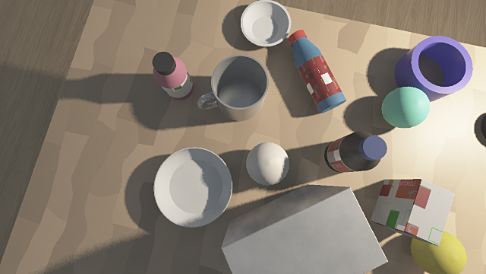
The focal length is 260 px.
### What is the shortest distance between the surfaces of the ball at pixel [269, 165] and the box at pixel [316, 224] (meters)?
0.025 metres

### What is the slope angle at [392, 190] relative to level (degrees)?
90°

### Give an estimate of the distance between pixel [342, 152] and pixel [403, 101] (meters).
0.133 metres

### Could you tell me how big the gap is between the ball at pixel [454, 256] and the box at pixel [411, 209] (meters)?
0.010 metres

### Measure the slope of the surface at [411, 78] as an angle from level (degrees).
89°

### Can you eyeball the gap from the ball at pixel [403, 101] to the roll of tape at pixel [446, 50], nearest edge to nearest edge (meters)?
0.006 metres

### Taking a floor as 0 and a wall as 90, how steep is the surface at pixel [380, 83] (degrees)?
0°

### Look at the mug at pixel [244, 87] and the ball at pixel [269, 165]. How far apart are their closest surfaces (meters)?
0.049 metres

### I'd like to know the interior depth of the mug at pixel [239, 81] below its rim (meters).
0.078 metres

